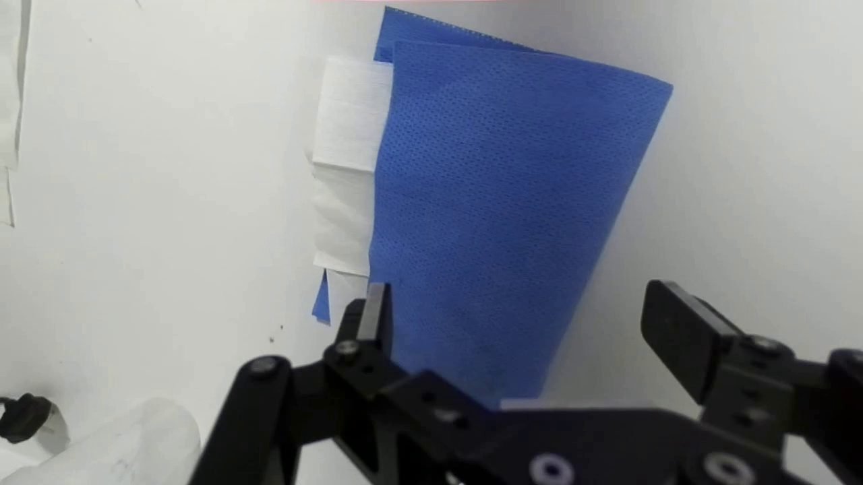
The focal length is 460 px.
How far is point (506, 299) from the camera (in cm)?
30.7
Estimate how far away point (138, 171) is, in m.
0.41
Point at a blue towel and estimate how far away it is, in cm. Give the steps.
Pixel: (520, 130)
Endpoints: (378, 158), (599, 253)
Size in the image = sqrt((599 - 378)^2 + (253 - 158)^2) = 241 px
Physical size ≈ 15.8 cm
Distance = focal length * physical size / size in the image = 460 * 15.8 / 241 = 30.2 cm
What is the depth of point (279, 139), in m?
0.36
